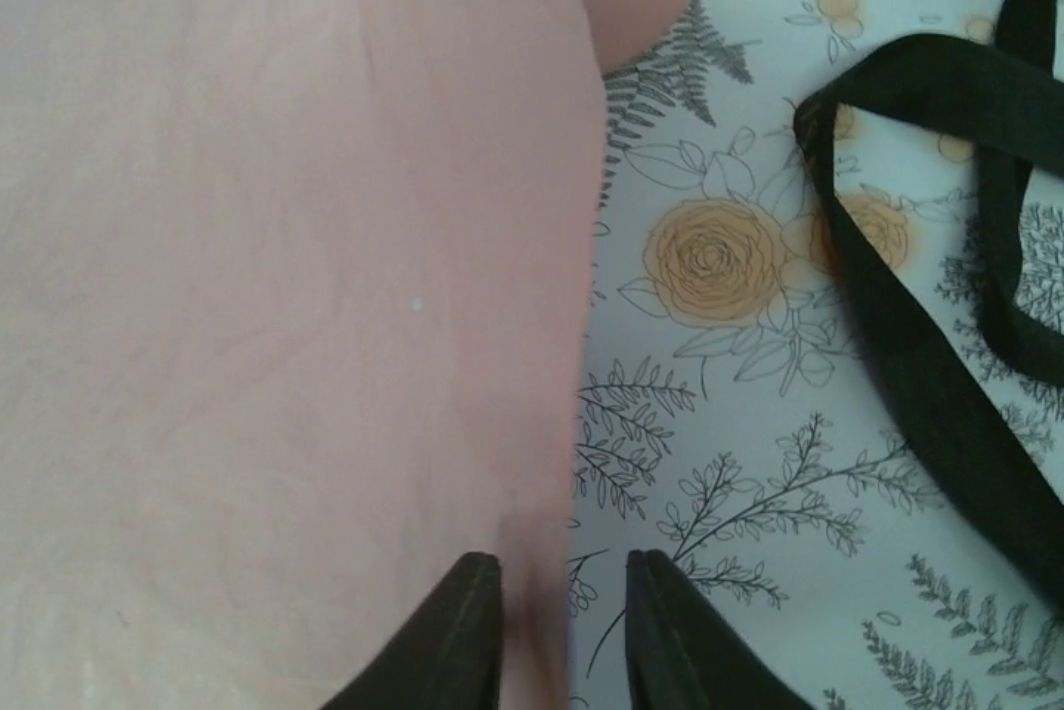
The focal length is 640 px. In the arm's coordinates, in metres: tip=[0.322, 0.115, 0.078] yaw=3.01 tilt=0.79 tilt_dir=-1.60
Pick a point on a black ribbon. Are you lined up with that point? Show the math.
Black ribbon: pixel (937, 386)
Going straight down, the gripper lands at: (606, 586)
Gap right in the image ≈ 0.085 m
Gap up in the image ≈ 0.048 m
Image right, in the arm's axes = (cos(yaw), sin(yaw)) = (cos(3.01), sin(3.01)) = (-0.991, 0.131)
Image up, in the arm's axes = (-sin(yaw), cos(yaw)) = (-0.131, -0.991)
Move = gap right × image right + gap up × image up = 0.085 × (-0.991, 0.131) + 0.048 × (-0.131, -0.991) = (-0.091, -0.036) m
New position = tip + move = (0.322, 0.115) + (-0.091, -0.036) = (0.231, 0.079) m
Length of the move = √((-0.091)² + (-0.036)²) = 0.098 m
Lined up (within 0.02 m)? 0.098 ≥ 0.02, so no
